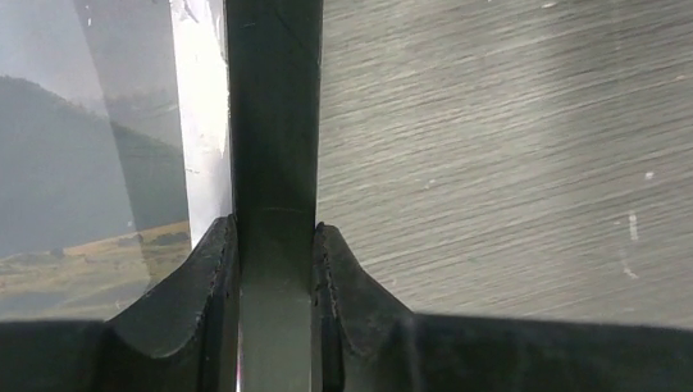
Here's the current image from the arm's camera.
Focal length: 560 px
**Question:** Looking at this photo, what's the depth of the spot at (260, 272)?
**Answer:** 152 millimeters

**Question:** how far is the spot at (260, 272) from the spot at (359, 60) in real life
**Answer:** 83 millimeters

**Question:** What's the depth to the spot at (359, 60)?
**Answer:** 191 millimeters

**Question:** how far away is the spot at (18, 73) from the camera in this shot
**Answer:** 171 millimeters

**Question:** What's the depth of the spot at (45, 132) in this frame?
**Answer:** 182 millimeters

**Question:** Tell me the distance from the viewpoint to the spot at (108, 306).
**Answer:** 221 millimeters

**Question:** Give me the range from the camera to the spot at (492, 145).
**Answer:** 220 millimeters

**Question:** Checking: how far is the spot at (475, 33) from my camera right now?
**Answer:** 196 millimeters

